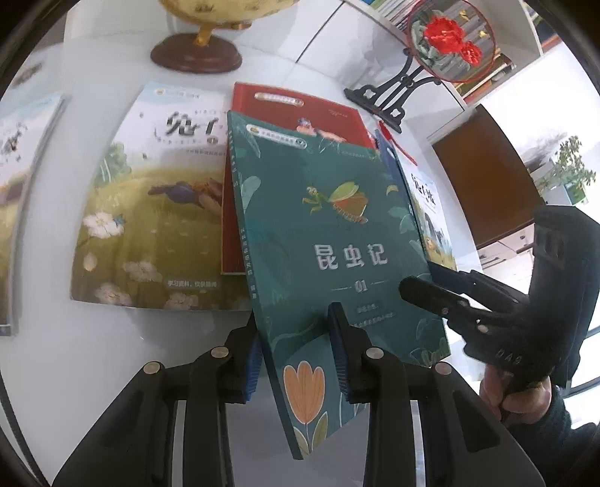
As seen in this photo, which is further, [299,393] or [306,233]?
[306,233]

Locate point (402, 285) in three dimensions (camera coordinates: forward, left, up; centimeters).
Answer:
(15.3, -7.5, -2.6)

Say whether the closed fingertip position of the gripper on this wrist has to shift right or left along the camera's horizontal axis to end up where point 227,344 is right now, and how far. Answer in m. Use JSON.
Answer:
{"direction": "left", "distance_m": 0.028}

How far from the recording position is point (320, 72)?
374mm

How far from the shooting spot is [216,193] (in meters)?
0.159

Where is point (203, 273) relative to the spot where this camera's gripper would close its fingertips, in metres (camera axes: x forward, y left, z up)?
(0.004, 0.059, 0.020)

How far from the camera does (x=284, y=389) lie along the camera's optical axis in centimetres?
9.2

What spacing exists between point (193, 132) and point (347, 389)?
0.211 meters

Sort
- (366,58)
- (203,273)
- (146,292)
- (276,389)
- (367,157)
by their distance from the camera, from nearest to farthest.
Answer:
(276,389)
(146,292)
(203,273)
(367,157)
(366,58)

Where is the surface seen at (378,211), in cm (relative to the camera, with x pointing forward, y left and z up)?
(18.2, -6.8, 3.2)

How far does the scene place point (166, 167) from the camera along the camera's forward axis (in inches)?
5.75

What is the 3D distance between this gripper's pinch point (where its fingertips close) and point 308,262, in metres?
0.028

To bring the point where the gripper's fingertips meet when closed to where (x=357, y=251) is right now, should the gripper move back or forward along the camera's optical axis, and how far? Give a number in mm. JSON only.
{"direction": "forward", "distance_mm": 24}

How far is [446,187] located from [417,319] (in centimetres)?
48.6

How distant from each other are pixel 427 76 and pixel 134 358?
23.40 inches

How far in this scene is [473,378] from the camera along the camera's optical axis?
0.279 m

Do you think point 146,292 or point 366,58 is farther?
point 366,58

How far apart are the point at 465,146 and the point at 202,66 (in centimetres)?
69.9

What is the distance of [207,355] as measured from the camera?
2.89 inches

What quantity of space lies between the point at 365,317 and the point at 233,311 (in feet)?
0.274

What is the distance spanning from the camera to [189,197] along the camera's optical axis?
0.485 feet

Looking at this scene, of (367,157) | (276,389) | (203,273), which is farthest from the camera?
(367,157)

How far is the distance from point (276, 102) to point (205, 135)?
0.091 meters

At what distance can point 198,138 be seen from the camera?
16.8 cm

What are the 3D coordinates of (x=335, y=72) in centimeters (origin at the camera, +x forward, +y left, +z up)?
(37.7, -7.9, 37.4)

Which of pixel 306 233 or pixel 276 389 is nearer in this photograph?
pixel 276 389

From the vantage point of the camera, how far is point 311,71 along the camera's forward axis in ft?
1.176
